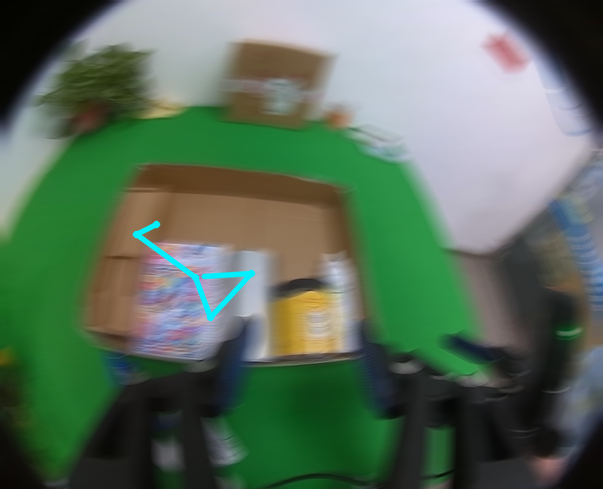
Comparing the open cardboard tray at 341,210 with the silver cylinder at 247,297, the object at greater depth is the open cardboard tray.
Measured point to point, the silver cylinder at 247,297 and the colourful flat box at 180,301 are 10 cm apart.
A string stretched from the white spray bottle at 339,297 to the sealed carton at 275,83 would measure 60 cm.
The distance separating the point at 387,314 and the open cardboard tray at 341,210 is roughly 22 cm.
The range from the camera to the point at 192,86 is 56 cm.
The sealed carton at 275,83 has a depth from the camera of 52 cm.
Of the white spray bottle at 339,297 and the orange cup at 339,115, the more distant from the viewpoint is the orange cup.
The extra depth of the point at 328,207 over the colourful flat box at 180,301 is 20 cm.
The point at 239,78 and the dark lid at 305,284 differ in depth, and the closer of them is the dark lid at 305,284.
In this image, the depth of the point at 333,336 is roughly 28 cm.
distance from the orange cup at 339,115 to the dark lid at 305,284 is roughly 66 cm
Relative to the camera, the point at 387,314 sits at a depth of 40 cm.
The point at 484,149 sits 80 cm from the camera.
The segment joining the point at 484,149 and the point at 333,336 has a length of 120 cm.
